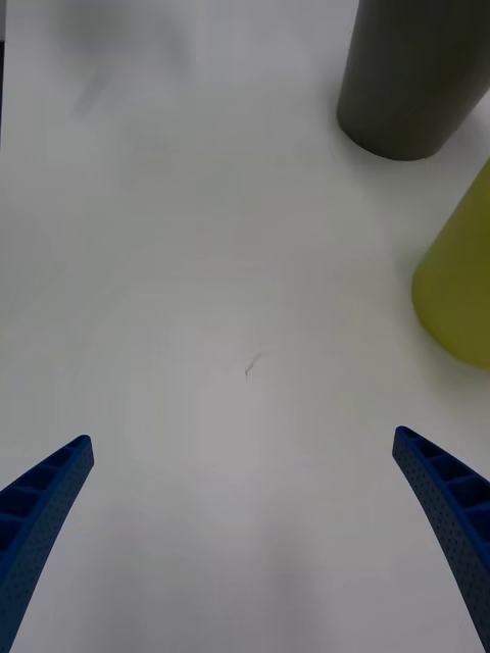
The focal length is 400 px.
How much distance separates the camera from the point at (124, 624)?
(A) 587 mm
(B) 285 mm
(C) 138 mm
(B) 285 mm
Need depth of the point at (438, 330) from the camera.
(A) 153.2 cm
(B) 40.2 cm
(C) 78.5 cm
(B) 40.2 cm
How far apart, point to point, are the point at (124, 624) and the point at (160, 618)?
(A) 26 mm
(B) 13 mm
(A) 26 mm
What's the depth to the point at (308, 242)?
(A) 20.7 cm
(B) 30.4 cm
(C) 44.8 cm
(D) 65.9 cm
(C) 44.8 cm
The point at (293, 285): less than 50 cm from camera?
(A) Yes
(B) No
(A) Yes
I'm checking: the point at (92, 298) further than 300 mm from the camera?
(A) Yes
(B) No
(A) Yes
